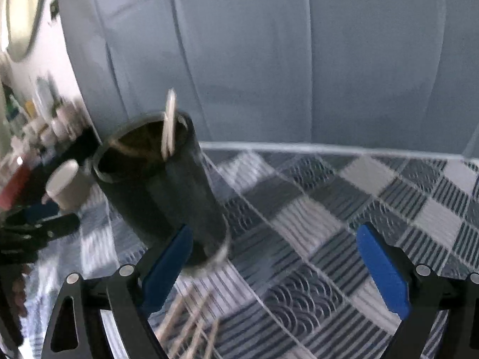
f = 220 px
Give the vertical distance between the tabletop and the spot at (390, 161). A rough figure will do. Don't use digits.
Zero centimetres
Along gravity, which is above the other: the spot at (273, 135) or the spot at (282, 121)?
The spot at (282, 121)
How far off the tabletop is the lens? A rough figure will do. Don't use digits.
Twenty-four centimetres
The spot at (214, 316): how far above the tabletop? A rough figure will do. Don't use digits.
Zero centimetres
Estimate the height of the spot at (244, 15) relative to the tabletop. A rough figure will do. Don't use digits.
Twenty-four centimetres
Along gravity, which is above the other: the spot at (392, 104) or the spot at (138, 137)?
The spot at (138, 137)
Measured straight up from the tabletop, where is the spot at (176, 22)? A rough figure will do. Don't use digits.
Twenty-five centimetres
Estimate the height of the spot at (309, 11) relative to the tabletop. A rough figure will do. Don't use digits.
Twenty-four centimetres
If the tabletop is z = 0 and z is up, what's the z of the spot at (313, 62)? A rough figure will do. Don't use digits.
Seventeen centimetres
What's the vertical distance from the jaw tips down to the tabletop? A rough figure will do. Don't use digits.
Thirteen centimetres
